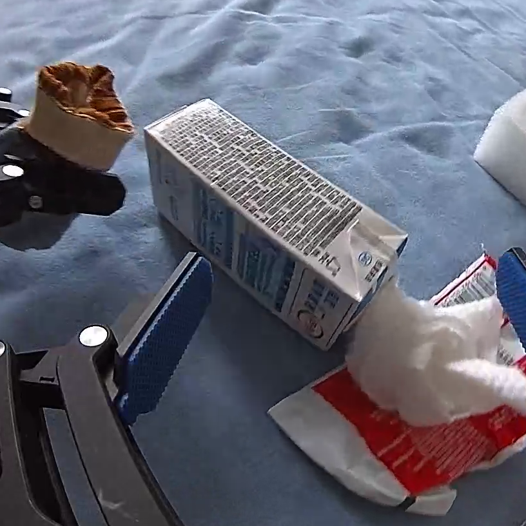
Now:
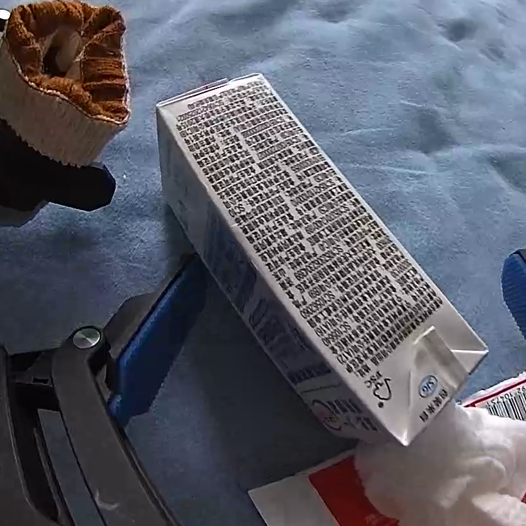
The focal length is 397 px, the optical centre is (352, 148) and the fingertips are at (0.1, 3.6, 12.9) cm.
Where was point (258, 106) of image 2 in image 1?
[212, 116]
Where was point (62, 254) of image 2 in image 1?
[85, 266]
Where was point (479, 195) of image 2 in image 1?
[398, 163]
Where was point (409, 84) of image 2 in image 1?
[323, 96]
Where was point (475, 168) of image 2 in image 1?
[390, 145]
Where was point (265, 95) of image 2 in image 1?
[214, 109]
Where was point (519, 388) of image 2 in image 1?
[464, 284]
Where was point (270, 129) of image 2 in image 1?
[223, 129]
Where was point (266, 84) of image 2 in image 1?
[213, 103]
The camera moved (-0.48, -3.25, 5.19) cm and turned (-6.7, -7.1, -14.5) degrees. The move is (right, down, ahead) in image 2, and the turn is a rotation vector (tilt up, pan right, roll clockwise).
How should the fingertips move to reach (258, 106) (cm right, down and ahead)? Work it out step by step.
Same point in image 1: (212, 116)
Lens distortion: small
Corrected for the turn = (212, 116) rotated by (6.7, 7.1, 14.5) degrees = (280, 43)
Parallax in y = 43 - 106 = -63 px
Pixels from centre = 43 - 148 = -105 px
Depth = (focal length * move down - pixels from centre * move ahead) / parallax = (397 * (-3.25) - (-105) * 5.19) / (-63) = (-1290.25 - (-544.95)) / (-63) = -745.3 / (-63) = 11.8 cm
Right of the camera = (x - centre x) * depth / focal length = (258 - 352) * 11.8 / 397 = -2.8 cm
Down from the camera = (y - centre y) * depth / focal length = (106 - 148) * 11.8 / 397 = -1.2 cm
Offset = (right, down, depth) - fingertips = (-2.8, -1.2, 11.8) - (0.1, 3.6, 12.9) = (-2.9, -4.8, -1.1) cm
Between the fingers? no
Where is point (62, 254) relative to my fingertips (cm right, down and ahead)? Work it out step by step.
Same point in image 1: (85, 266)
Lens distortion: too large to triangulate
Depth by eye: about 11.2 cm
Right of the camera: about -10.5 cm
Down from the camera: about 3.8 cm
Offset = (right, down, depth) - fingertips = (-10.5, 3.8, 11.2) - (0.1, 3.6, 12.9) = (-10.6, 0.2, -1.7) cm
Between the fingers? no
